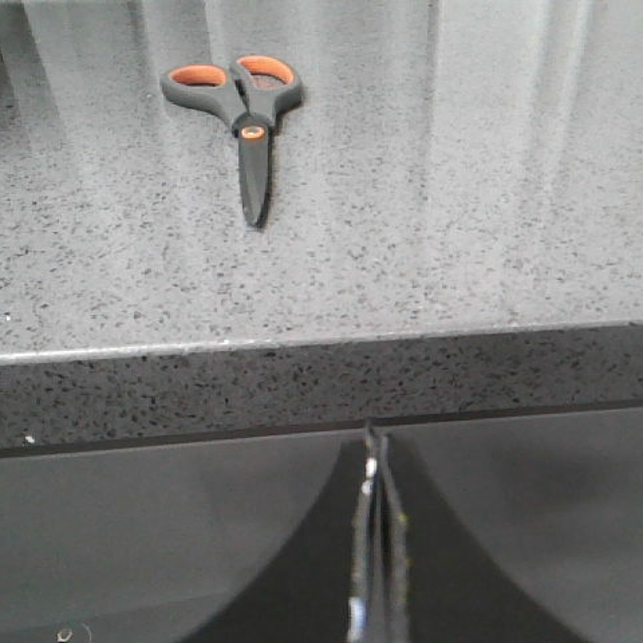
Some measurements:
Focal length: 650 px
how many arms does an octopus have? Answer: Eight
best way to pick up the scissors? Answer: By the handles, blades kept closed
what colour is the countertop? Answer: It's grey with darker speckles.
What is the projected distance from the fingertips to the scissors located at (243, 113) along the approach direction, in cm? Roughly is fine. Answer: 26 cm.
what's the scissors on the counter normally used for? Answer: Cutting paper, packaging and similar
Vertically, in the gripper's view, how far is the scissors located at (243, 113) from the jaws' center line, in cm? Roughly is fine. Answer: Up by 4 cm.
